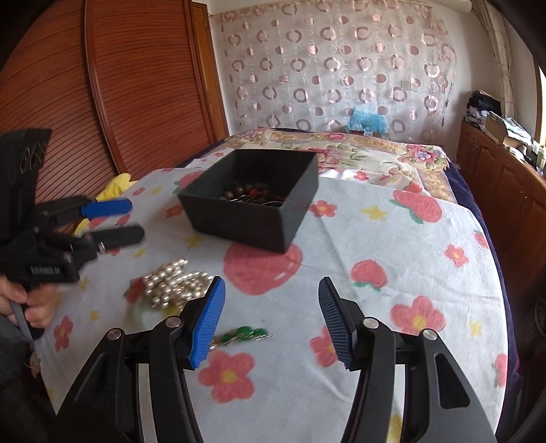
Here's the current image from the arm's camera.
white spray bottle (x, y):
Not in the image
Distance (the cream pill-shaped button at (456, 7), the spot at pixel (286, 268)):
Not visible
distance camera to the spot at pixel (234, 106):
2023 mm
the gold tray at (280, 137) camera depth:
Not in this picture
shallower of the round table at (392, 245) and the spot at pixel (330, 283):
The spot at pixel (330, 283)
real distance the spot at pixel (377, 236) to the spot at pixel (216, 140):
1414 mm
